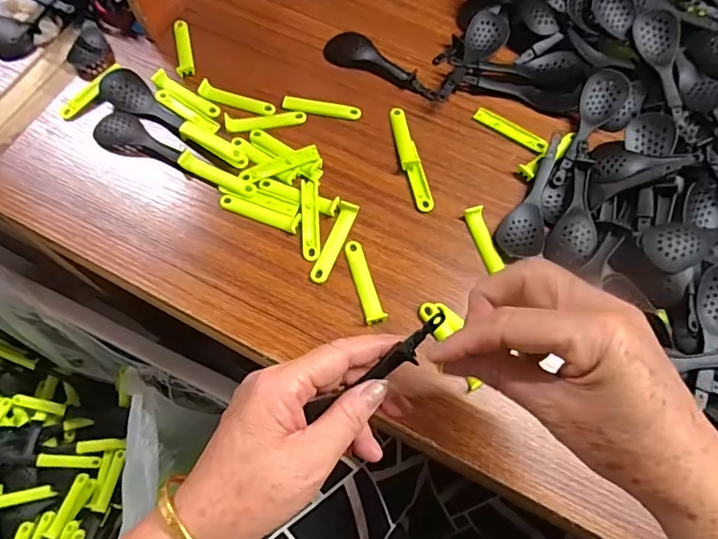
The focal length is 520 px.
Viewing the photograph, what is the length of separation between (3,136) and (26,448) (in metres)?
0.430

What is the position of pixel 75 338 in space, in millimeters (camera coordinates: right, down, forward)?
(-363, 88, 661)

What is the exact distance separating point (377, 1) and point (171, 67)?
0.771 feet

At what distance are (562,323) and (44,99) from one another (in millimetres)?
534

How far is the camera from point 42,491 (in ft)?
2.186

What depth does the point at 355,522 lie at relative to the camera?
0.435 meters

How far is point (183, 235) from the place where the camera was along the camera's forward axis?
17.91 inches

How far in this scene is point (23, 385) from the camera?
0.734 meters

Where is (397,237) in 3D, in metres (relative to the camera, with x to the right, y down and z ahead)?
(0.033, -0.028, 0.453)

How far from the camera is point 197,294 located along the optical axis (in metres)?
0.429

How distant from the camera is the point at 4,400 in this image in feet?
2.331

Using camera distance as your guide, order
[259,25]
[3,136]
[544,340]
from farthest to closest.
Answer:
[259,25], [3,136], [544,340]

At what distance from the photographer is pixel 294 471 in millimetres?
267

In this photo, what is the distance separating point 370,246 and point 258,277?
10.0 cm

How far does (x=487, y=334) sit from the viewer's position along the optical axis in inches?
10.26

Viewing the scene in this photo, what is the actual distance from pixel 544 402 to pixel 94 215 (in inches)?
15.87

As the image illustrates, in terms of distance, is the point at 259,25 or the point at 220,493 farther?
the point at 259,25

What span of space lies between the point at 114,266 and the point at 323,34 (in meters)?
0.321

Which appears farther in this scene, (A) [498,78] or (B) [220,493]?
(A) [498,78]

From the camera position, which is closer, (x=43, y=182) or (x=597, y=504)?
(x=597, y=504)

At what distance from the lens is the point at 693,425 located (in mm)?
234

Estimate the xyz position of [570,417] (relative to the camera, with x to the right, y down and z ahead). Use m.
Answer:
(0.101, 0.071, 0.247)

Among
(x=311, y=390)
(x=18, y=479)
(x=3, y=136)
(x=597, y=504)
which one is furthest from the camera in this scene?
(x=18, y=479)
